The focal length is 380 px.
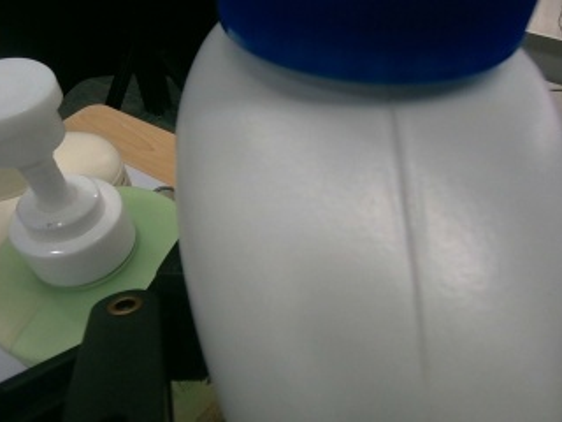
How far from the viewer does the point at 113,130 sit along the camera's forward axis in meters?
0.51

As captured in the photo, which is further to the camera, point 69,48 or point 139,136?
point 69,48

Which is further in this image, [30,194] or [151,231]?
[151,231]

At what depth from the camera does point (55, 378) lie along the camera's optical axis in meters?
0.07

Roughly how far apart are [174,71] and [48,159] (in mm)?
1419

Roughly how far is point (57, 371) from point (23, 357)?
68 mm

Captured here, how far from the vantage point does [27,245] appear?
0.399 ft

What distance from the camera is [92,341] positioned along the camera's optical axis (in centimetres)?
6.9

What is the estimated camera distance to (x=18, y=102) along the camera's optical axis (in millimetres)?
93

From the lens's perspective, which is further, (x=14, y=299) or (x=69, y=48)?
(x=69, y=48)

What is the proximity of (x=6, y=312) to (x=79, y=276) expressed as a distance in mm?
31

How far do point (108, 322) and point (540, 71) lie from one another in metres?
1.67

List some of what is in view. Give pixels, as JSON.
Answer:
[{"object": "white bottle", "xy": [380, 255]}]

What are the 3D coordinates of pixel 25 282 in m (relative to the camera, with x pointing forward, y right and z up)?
(0.138, -0.090, -0.025)

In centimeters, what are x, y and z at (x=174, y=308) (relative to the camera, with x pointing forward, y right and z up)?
(8.4, -2.3, -2.1)

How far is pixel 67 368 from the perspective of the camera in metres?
0.08

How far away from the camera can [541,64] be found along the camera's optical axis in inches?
51.80

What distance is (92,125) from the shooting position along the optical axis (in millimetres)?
520
